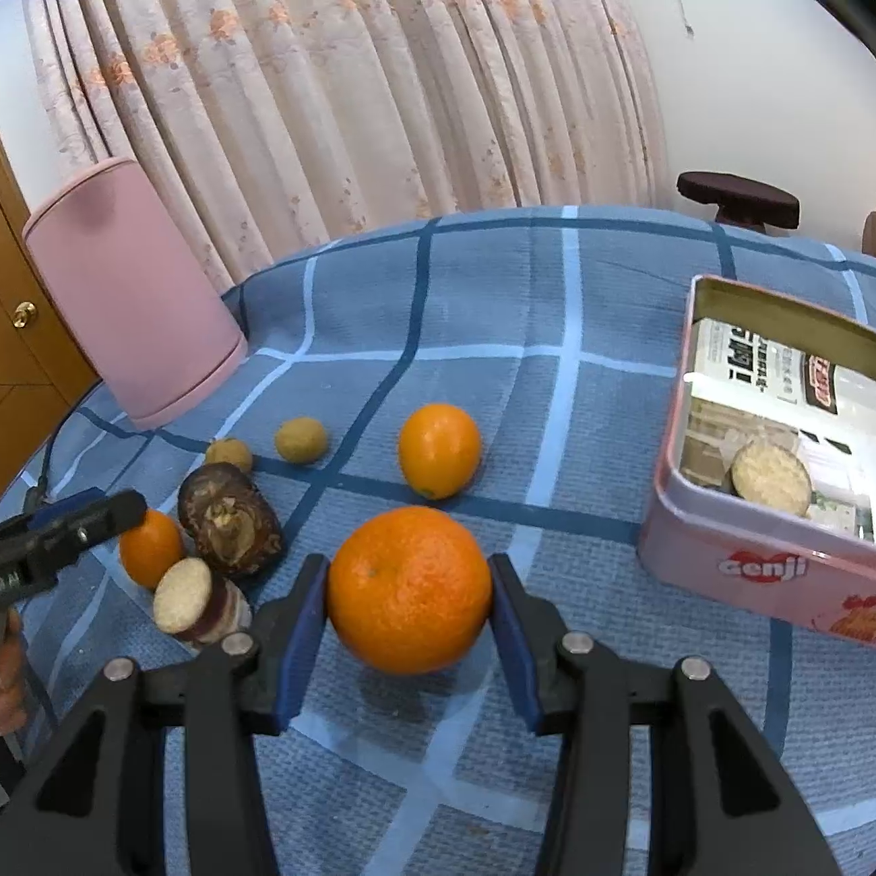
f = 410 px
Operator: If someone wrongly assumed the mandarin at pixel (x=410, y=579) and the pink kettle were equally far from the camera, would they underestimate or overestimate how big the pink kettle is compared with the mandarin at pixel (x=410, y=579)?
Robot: Underestimate
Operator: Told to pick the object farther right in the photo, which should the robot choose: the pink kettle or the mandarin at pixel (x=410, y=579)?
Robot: The mandarin
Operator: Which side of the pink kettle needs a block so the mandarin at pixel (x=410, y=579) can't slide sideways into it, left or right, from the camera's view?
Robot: Right
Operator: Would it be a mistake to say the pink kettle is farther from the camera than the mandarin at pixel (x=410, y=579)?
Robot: No
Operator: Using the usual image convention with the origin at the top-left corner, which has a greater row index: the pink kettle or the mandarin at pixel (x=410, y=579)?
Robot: The mandarin
